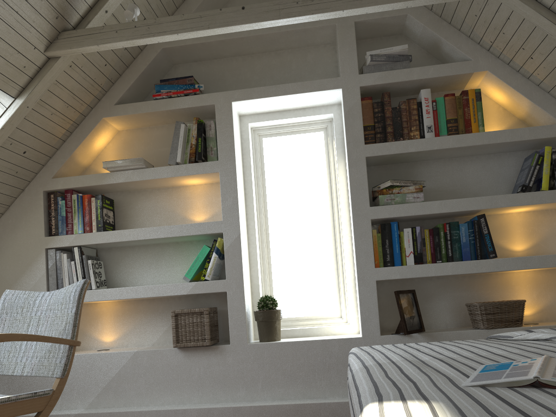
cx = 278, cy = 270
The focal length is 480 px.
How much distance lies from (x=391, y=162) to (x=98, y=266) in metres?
1.77

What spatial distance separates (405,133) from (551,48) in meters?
0.73

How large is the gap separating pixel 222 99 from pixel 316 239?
0.96 m

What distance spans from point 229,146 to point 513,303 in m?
1.68

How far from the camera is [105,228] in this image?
8.95 ft

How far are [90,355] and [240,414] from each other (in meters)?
0.91

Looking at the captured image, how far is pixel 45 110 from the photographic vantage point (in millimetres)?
2449

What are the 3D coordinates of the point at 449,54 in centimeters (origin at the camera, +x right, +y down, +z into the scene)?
(93, -116, 257)

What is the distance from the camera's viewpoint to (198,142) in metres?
2.61

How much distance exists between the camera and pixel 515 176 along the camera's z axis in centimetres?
261

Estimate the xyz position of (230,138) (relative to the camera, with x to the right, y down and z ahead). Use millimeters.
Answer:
(-260, -721, 2611)

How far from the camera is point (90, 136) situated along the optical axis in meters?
2.74

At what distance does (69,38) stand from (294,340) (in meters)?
1.80

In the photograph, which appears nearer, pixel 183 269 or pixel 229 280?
pixel 229 280

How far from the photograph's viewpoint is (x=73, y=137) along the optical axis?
8.95ft

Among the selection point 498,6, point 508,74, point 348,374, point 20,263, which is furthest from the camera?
point 20,263

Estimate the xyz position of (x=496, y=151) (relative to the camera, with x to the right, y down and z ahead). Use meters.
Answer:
(1.19, -0.64, 2.59)

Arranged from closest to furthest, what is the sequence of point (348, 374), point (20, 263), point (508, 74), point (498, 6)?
1. point (348, 374)
2. point (498, 6)
3. point (508, 74)
4. point (20, 263)

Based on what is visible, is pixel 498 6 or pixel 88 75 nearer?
pixel 498 6

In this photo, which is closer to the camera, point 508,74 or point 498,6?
point 498,6

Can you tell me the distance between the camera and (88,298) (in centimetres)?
266

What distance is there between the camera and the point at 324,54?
278cm

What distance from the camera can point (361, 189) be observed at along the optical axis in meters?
2.51
